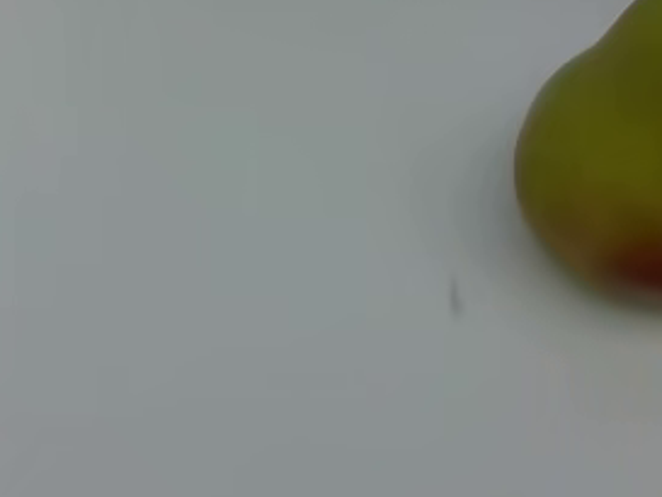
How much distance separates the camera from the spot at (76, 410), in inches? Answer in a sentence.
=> Seen from the camera, the spot at (76, 410) lies at a depth of 13.9 inches.
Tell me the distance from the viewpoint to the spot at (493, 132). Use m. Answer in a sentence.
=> The camera sees the spot at (493, 132) at a depth of 0.407 metres.
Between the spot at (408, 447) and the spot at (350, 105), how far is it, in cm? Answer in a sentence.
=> The actual distance between the spot at (350, 105) and the spot at (408, 447) is close to 10.5 centimetres.
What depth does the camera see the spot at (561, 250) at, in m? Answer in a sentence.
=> The range from the camera to the spot at (561, 250) is 0.361 metres.
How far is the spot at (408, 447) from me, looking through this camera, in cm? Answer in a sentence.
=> The range from the camera to the spot at (408, 447) is 35.2 centimetres.
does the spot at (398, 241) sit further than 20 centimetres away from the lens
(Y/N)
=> Y.
